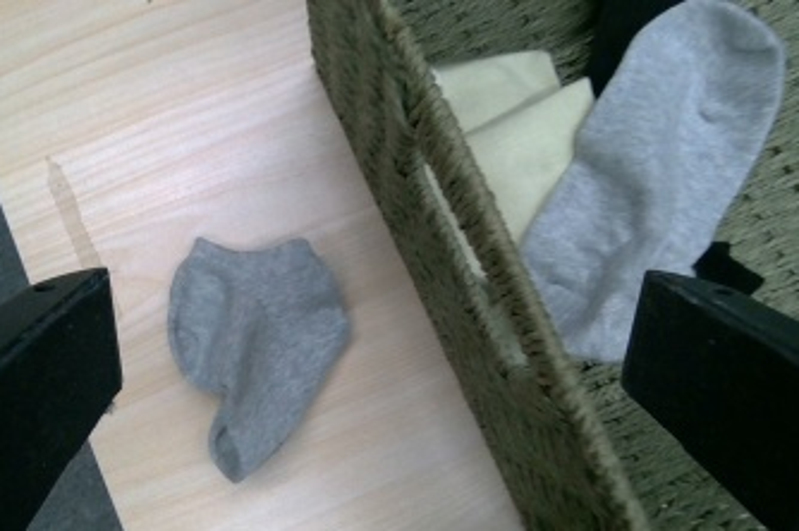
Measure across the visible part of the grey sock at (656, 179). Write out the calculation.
True size ≈ 6.9 cm
Edge pixels: (576, 134), (722, 217)
Size in the image = √((722 − 576)² + (217 − 134)²) = 168 px
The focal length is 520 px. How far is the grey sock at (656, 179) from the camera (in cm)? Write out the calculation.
Depth = focal length × true size / size in the image = 520 × 6.9 / 168 = 21.4 cm
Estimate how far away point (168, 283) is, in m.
0.251
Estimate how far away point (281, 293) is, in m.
0.238
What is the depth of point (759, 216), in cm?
24.7
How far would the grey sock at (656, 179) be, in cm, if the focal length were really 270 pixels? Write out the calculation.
Depth = focal length × true size / size in the image = 270 × 6.9 / 168 = 11.1 cm
